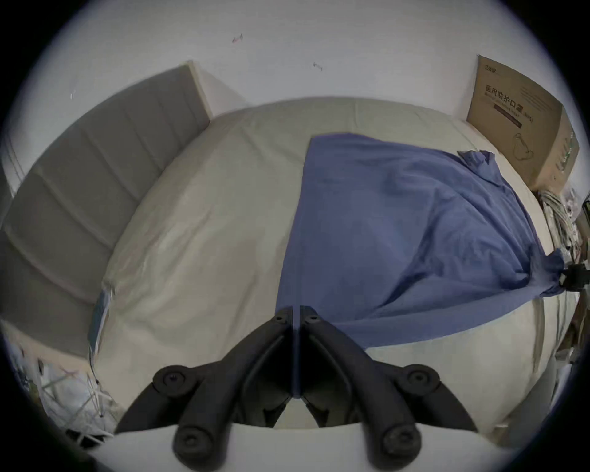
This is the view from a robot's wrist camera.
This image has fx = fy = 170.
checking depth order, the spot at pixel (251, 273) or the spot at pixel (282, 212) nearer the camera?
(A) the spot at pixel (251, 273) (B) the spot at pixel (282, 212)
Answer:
A
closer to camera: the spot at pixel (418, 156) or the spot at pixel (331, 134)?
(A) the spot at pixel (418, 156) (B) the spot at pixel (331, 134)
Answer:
A
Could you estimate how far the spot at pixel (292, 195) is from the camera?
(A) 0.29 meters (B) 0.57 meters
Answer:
A
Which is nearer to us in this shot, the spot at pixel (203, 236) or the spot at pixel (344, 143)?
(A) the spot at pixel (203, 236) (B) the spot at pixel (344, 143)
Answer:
A
